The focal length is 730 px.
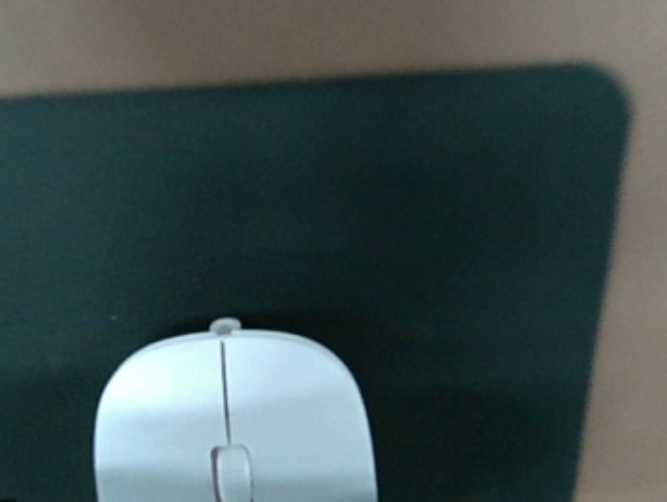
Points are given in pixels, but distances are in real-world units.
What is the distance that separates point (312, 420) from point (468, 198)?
0.06 meters

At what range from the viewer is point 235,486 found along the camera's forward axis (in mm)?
153

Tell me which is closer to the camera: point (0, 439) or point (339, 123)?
point (339, 123)

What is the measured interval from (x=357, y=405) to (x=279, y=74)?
0.231 ft

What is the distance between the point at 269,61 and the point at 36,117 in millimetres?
45

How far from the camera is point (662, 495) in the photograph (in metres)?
0.18

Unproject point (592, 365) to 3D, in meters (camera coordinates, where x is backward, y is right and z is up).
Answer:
(-0.166, 0.057, -0.025)

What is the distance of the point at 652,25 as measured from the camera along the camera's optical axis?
13.4cm

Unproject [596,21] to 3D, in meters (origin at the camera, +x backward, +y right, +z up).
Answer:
(-0.133, 0.047, 0.041)

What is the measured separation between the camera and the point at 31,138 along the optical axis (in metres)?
0.13

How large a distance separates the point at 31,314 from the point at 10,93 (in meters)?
0.05

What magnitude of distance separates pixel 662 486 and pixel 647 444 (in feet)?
0.05

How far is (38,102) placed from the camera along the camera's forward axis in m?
0.13

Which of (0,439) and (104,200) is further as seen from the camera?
(0,439)

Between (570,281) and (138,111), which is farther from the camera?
(570,281)

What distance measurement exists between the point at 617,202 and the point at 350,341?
0.06 meters

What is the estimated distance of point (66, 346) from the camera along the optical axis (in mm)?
155

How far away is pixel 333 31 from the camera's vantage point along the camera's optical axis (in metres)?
0.13

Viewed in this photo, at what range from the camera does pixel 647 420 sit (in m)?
0.17

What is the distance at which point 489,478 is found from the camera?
17.9 centimetres

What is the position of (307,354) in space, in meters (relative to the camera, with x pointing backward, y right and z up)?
(-0.152, -0.006, -0.022)
